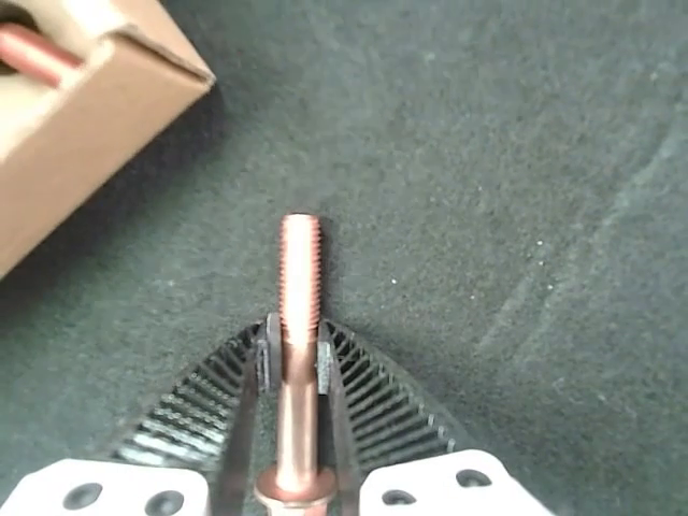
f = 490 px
Find the real distance, not the image one, between the slim copper-coloured threaded metal bolt located at [298, 376] and the black cloth table located at [516, 215]. Answer: 7.0 centimeters.
Tell me if the slim copper-coloured threaded metal bolt located at [298, 376] is beyond 5.8 centimeters from the camera. Answer yes or no. Answer: Yes.
how far away is the black cloth table located at [516, 215] from the camera in this shot Answer: 12.4 centimeters.
How far from the camera would you say pixel [571, 24] is? Answer: 11.6 centimeters.
What is the depth value of pixel [377, 327]? Answer: 13.3 centimeters.
How far back from the lens is pixel [325, 253]? Answer: 13.3 centimeters.
Report the depth value at pixel [558, 440]. Answer: 13.0 centimeters.
